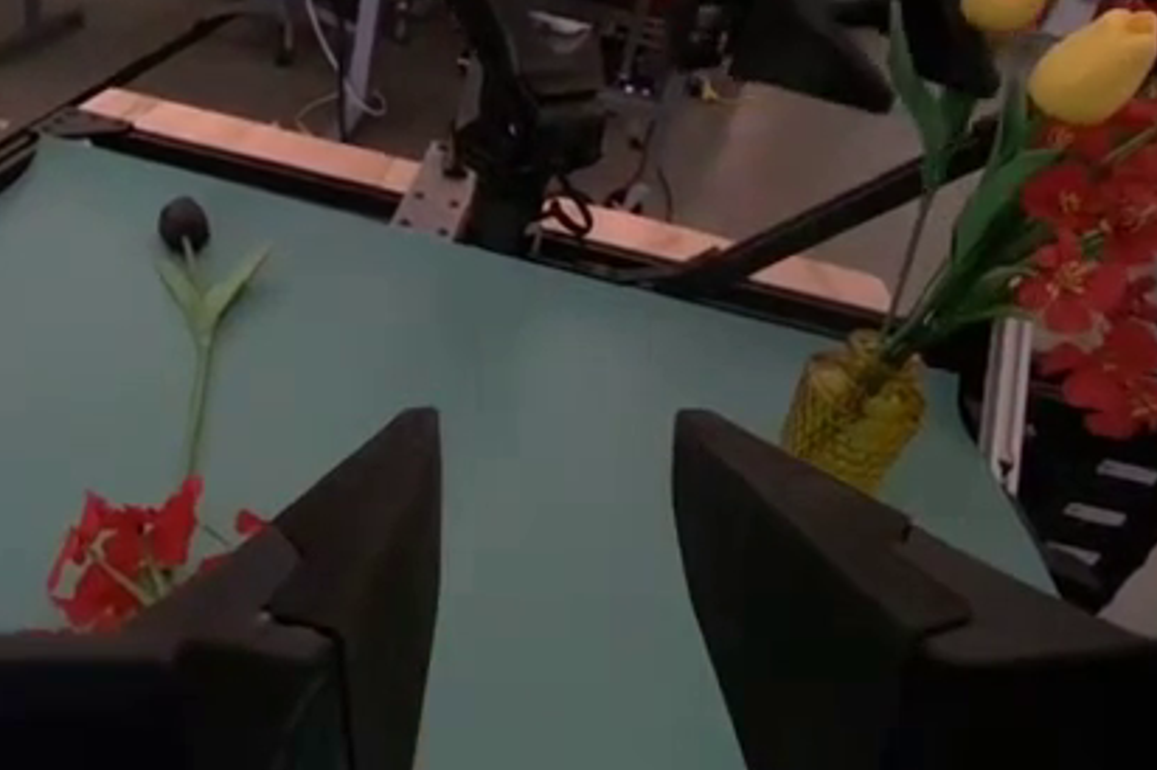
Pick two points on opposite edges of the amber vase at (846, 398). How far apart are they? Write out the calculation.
True size ≈ 7.4 cm
Edge pixels: (800, 373), (913, 436)
Size in pixels = √((913 − 800)² + (436 − 373)²) = 129 px
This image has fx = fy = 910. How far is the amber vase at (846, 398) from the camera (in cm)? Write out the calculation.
Depth = focal length × true size ÷ size in pixels = 910 × 7.4 ÷ 129 = 52.2 cm
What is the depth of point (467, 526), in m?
0.48
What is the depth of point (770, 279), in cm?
77.5
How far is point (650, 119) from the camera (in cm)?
362.1
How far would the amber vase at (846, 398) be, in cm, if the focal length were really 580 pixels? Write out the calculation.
Depth = focal length × true size ÷ size in pixels = 580 × 7.4 ÷ 129 = 33.3 cm
